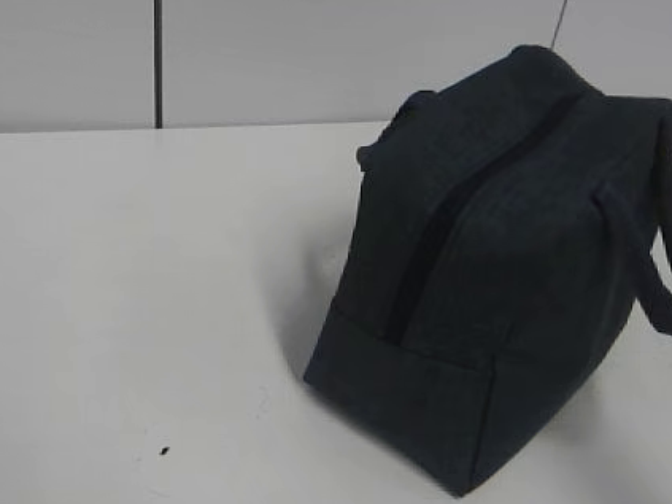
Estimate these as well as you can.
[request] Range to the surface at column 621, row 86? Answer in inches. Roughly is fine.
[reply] around 35 inches
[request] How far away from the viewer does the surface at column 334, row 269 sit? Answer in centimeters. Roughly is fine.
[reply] around 60 centimeters
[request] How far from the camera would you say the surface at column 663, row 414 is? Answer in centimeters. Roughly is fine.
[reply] around 53 centimeters
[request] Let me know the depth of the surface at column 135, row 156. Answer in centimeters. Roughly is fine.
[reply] around 69 centimeters
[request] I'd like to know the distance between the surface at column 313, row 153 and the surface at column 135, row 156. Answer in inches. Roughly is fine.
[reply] around 6 inches
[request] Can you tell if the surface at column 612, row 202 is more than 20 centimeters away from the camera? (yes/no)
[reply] yes
